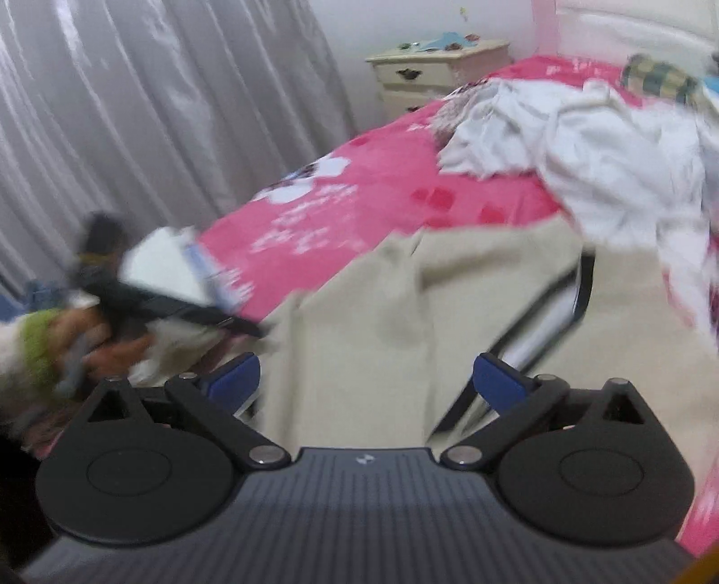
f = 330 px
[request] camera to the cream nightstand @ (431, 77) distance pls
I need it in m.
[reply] roughly 1.066 metres
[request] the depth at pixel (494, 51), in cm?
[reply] roughly 103.9 centimetres
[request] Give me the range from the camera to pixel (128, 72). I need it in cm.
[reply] roughly 82.2 centimetres
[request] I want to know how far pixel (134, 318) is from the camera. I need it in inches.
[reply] roughly 9.0 inches
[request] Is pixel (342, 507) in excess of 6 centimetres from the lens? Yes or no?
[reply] no
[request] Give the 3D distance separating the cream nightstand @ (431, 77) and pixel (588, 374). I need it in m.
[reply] roughly 1.202 metres
